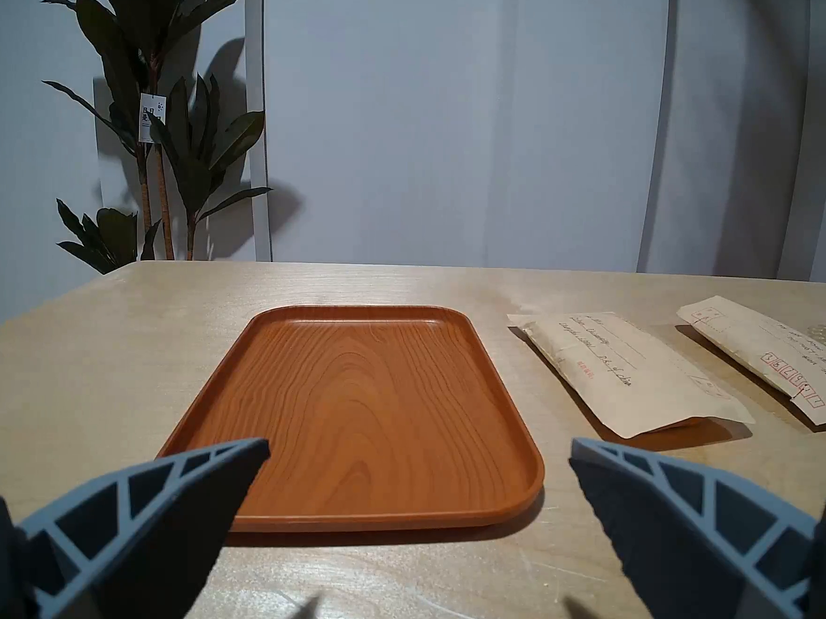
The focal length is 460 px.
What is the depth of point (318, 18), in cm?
141.2
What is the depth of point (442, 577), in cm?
15.5
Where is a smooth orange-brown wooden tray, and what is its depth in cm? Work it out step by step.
Pixel: (383, 408)
Edges: (181, 419), (520, 416)
Size in the image = sqrt((520 - 181)^2 + (419 - 416)^2) = 339 px
Real size: about 17.3 cm
Depth = focal length * real size / size in the image = 460 * 17.3 / 339 = 23.5 cm
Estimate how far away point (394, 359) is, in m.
0.313
